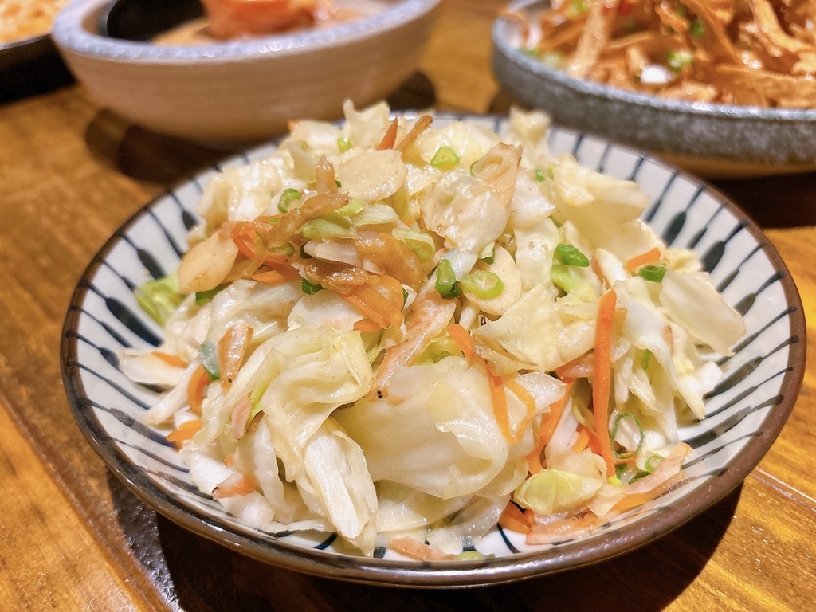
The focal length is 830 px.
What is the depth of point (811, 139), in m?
0.293
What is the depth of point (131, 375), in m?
0.239
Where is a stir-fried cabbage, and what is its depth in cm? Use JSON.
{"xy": [429, 338], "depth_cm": 21.3}
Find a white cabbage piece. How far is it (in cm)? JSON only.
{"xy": [439, 429], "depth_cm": 19.9}
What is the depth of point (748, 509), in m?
0.216
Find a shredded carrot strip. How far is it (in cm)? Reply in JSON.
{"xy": [604, 377], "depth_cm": 21.7}
